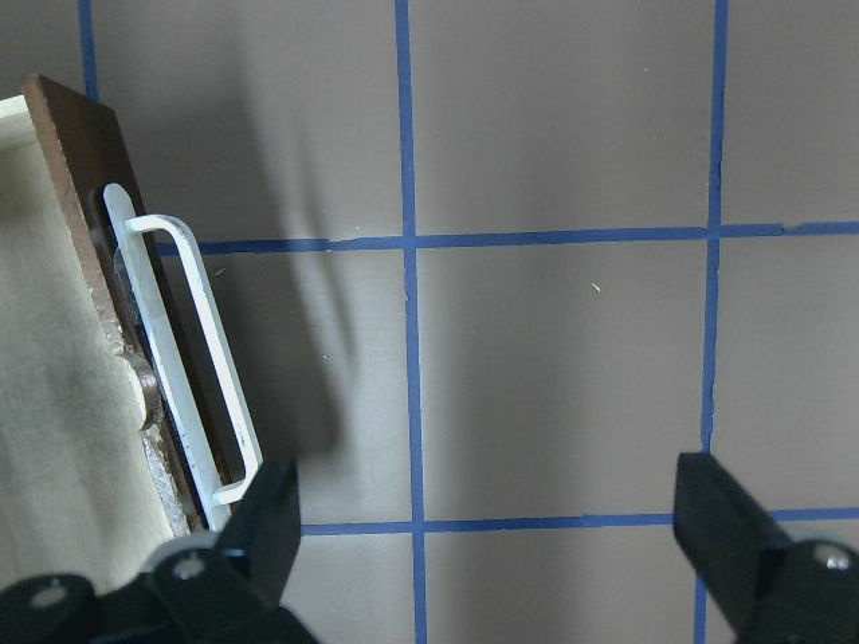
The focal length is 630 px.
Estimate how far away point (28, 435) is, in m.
0.432
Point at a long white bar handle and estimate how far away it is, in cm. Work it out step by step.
Location: (129, 227)
Endpoints: (154, 360), (225, 338)
Size in pixels = √((225 − 154)² + (360 − 338)²) = 74 px
Real size ≈ 3.9 cm
Depth = focal length × real size ÷ size in pixels = 630 × 3.9 ÷ 74 = 33.2 cm
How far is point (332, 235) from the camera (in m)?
0.487
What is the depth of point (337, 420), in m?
0.508
